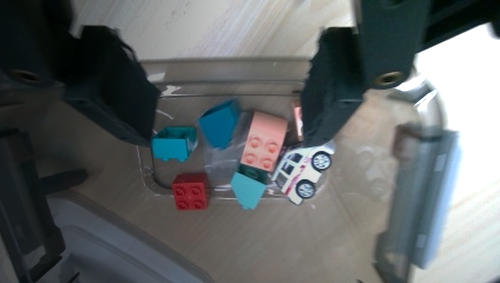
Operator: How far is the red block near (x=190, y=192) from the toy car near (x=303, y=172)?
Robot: approx. 113 millimetres
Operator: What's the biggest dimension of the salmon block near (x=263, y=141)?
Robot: approx. 51 millimetres
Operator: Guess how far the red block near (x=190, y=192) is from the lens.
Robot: approx. 253 millimetres
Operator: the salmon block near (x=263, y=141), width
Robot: approx. 32 millimetres
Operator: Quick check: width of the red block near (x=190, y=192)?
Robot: approx. 35 millimetres
